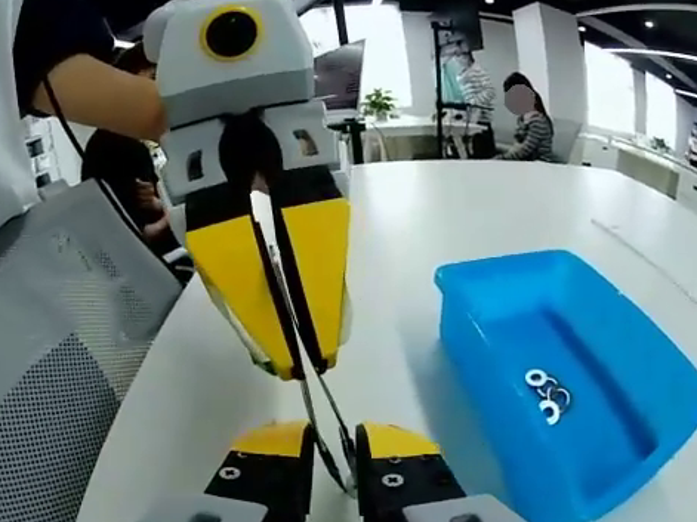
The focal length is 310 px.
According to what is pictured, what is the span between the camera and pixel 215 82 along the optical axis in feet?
0.381

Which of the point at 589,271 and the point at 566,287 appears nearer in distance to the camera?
the point at 589,271

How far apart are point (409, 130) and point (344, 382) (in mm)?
2189

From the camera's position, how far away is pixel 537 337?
0.629 ft

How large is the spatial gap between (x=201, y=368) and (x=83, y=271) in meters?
0.155

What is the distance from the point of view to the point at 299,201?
0.313 ft

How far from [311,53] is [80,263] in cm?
26.1

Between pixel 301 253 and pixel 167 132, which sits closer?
pixel 301 253

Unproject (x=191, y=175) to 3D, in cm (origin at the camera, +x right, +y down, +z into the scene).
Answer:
(-6.0, -3.4, 10.7)

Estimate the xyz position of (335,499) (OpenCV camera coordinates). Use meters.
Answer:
(-0.005, 0.111, 0.115)

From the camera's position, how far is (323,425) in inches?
6.10

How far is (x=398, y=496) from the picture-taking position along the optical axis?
0.060 metres

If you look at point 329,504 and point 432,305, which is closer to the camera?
point 329,504

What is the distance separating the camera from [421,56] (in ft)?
12.030

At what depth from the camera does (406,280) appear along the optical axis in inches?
11.07

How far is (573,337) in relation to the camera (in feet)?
0.599

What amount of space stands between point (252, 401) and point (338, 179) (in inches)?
5.57
